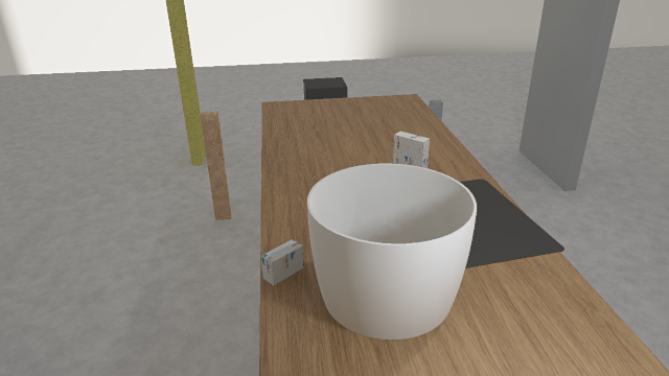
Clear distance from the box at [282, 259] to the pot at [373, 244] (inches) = 2
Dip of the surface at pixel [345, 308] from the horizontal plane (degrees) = 80
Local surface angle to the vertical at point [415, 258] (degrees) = 1
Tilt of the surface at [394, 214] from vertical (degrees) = 6
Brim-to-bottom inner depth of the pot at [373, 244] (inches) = 7
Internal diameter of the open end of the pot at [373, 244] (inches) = 10
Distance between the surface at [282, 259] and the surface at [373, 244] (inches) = 10
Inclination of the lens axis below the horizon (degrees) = 28
